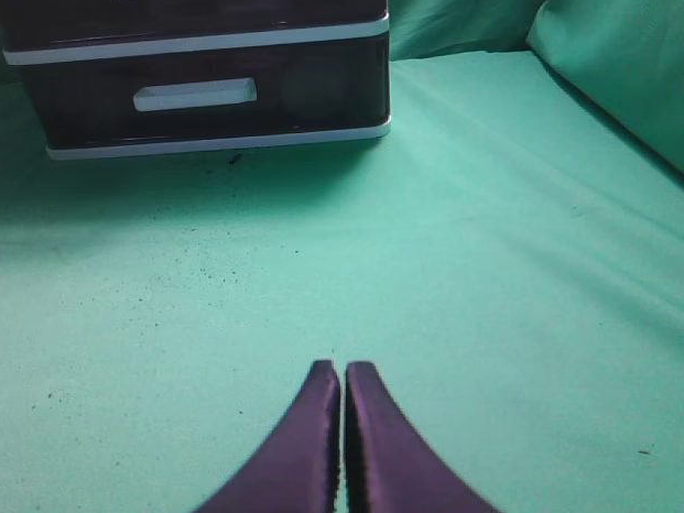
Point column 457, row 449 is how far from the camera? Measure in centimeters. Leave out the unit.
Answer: 25
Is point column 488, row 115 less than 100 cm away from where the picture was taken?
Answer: yes
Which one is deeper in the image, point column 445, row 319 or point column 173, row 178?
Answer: point column 173, row 178
